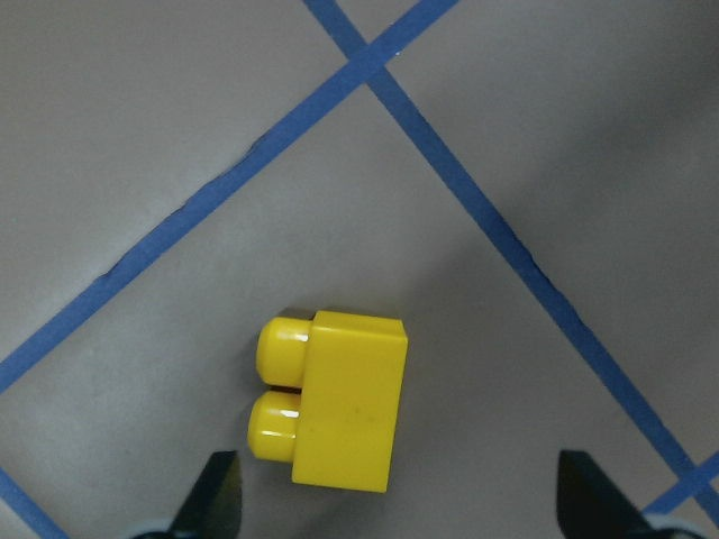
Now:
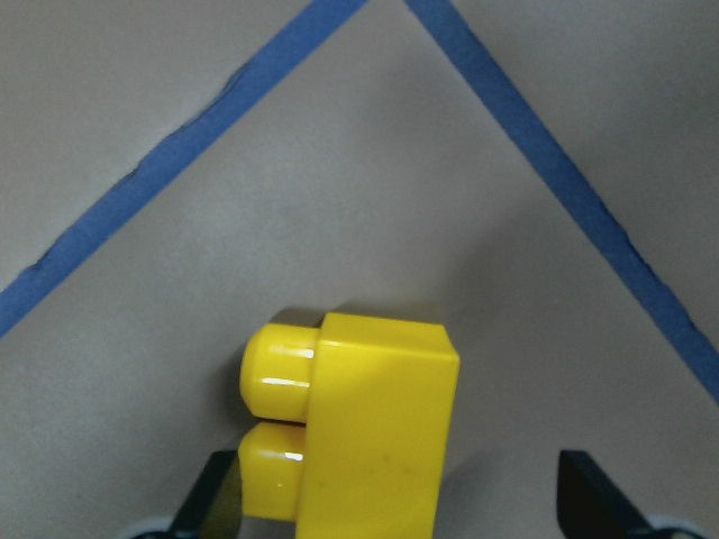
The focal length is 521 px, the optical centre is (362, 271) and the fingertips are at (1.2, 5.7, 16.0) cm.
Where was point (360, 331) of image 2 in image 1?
[340, 322]
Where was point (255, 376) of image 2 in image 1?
[266, 354]
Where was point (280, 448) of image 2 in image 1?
[282, 407]
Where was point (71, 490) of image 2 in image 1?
[121, 447]
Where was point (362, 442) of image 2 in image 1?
[340, 400]
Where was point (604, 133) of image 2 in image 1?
[514, 185]
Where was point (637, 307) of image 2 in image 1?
[540, 308]
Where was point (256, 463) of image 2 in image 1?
[265, 418]
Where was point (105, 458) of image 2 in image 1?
[149, 422]
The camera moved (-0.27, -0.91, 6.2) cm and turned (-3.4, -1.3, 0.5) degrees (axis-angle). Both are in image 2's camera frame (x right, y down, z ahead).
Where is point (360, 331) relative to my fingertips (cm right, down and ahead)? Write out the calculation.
In image 1: (340, 322)
Lens distortion: small
Without the rotation = (340, 322) rotated by (3.4, 1.3, -0.5) degrees = (352, 291)
Disparity in y = 291 - 331 = -40 px
Pixels from centre = 291 - 271 = 20 px
Depth = (focal length * move down - pixels from centre * move ahead) / disparity = (521 * (-0.91) - 20 * 6.2) / (-40) = (-474.11 - 124) / (-40) = -598.11 / (-40) = 15.0 cm
Right of the camera = (x - centre x) * depth / focal length = (360 - 362) * 15.0 / 521 = -0.1 cm
Down from the camera = (y - centre y) * depth / focal length = (331 - 271) * 15.0 / 521 = 1.7 cm
From the fingertips = (right, down, depth) - fingertips = (-0.1, 1.7, 15.0) - (1.2, 5.7, 16.0) = (-1.3, -4.0, -1.0) cm
Between the fingers? no
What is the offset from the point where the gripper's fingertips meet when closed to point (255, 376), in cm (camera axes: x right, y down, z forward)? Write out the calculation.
In image 1: (266, 354)
Lens distortion: small
Without the rotation = (266, 354) rotated by (3.4, 1.3, -0.5) degrees = (279, 323)
Disparity in y = 323 - 376 = -53 px
Pixels from centre = 323 - 271 = 52 px
Depth = (focal length * move down - pixels from centre * move ahead) / disparity = (521 * (-0.91) - 52 * 6.2) / (-53) = (-474.11 - 322.4) / (-53) = -796.51 / (-53) = 15.0 cm
Right of the camera = (x - centre x) * depth / focal length = (255 - 362) * 15.0 / 521 = -3.1 cm
Down from the camera = (y - centre y) * depth / focal length = (376 - 271) * 15.0 / 521 = 3.0 cm
From the fingertips = (right, down, depth) - fingertips = (-3.1, 3.0, 15.0) - (1.2, 5.7, 16.0) = (-4.3, -2.7, -1.0) cm
Between the fingers? no
